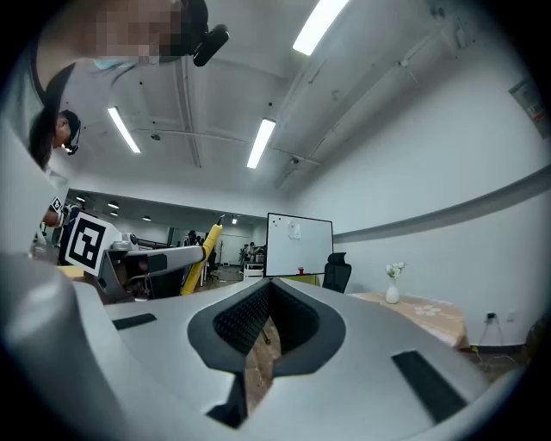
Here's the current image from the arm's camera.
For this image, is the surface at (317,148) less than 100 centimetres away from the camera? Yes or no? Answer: no
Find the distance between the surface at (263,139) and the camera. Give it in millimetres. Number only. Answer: 1904
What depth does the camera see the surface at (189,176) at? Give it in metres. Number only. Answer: 3.341
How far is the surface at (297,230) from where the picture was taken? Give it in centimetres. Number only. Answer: 196.9
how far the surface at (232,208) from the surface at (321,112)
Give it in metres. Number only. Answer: 3.038
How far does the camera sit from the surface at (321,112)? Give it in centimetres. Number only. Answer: 175.3
